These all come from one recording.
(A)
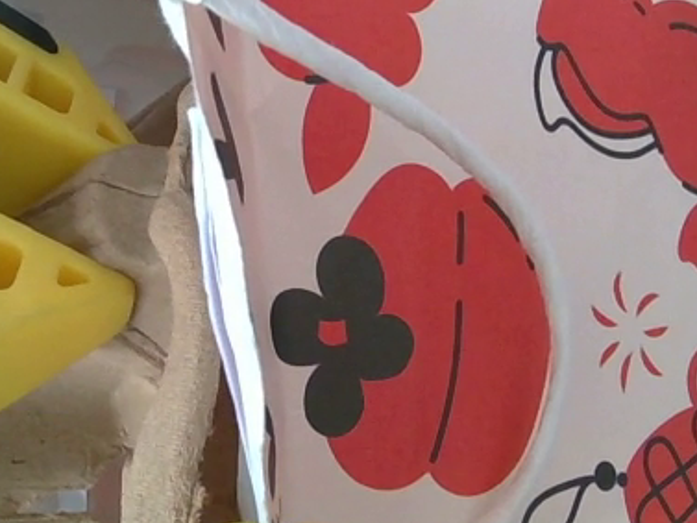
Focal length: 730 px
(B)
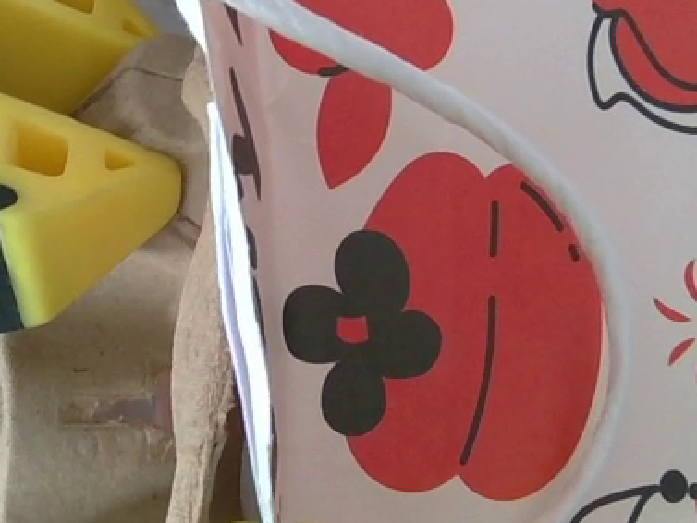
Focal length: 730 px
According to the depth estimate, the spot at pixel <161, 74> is 13.2 cm from the camera.
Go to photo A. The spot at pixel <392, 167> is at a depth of 14.8 cm.
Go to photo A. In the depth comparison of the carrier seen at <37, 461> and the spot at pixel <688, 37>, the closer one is the carrier seen at <37, 461>.
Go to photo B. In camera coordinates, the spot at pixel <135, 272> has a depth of 15.2 cm.
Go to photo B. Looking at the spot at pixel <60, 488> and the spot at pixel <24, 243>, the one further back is the spot at pixel <60, 488>.
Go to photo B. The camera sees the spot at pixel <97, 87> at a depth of 14.9 cm.
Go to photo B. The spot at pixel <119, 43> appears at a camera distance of 14.4 cm.
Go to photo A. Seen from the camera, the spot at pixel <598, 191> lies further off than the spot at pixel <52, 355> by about 5.6 cm.
